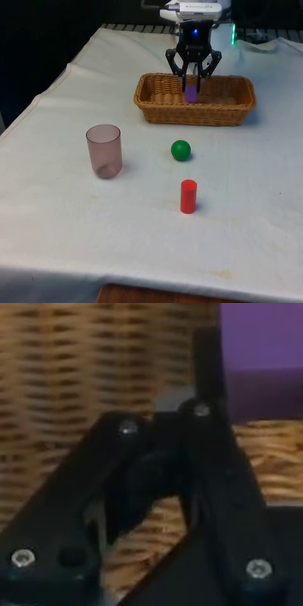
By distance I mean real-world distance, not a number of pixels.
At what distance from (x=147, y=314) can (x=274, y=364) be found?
106 millimetres

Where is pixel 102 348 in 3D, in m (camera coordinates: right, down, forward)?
(-0.017, -0.037, 0.313)

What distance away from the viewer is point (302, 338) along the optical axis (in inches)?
8.27

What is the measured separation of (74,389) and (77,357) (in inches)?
0.51

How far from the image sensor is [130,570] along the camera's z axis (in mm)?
321

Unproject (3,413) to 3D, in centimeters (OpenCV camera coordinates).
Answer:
(-5.5, -1.5, 32.7)

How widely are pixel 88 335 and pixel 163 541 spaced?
8.0cm

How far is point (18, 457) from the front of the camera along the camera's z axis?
334 mm

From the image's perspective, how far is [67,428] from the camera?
1.083 ft

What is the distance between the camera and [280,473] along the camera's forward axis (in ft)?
1.115

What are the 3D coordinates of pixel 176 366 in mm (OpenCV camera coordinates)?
(9, -32, 318)

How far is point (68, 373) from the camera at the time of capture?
31.7 cm

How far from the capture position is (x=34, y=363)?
0.314 m

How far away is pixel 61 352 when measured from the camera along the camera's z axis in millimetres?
313

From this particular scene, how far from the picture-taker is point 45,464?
0.332m
